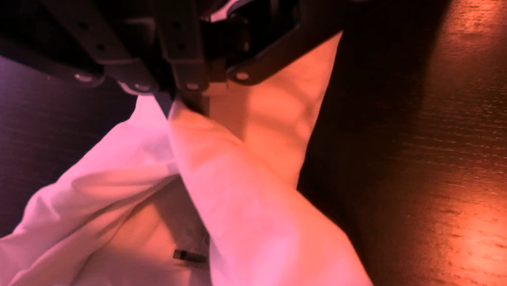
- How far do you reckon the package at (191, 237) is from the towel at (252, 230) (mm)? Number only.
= 86
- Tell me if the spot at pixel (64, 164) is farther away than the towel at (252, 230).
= Yep
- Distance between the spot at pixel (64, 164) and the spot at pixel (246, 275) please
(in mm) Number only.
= 182
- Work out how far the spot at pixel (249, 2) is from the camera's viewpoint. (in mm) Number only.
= 119
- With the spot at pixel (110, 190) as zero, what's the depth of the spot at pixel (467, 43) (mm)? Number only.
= 70
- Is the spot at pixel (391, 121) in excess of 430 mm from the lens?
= Nope
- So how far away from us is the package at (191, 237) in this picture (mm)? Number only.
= 222
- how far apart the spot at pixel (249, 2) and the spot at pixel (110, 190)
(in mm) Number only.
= 120
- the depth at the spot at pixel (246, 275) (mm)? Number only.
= 150
